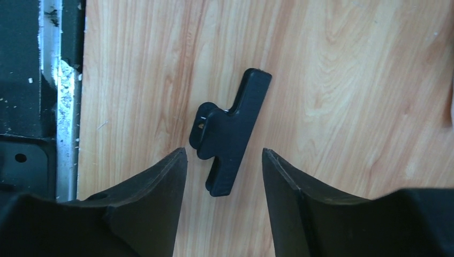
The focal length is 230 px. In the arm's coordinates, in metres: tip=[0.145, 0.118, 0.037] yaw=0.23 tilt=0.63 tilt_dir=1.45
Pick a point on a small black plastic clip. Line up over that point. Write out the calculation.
Small black plastic clip: at (230, 139)
Going straight down, the gripper lands at: (212, 148)
Offset right in the picture ≈ 0.014 m
Offset up in the picture ≈ 0.004 m
Picture right, in the arm's axes = (cos(yaw), sin(yaw)) = (cos(0.23), sin(0.23)) = (0.974, 0.228)
Picture up, in the arm's axes = (-sin(yaw), cos(yaw)) = (-0.228, 0.974)
Move = offset right × picture right + offset up × picture up = 0.014 × (0.974, 0.228) + 0.004 × (-0.228, 0.974) = (0.013, 0.007) m
New position = tip + move = (0.145, 0.118) + (0.013, 0.007) = (0.158, 0.125) m
Distance to move = √(0.013² + 0.007²) = 0.015 m
Already lined up (within 0.02 m)? 0.015 < 0.02, so yes
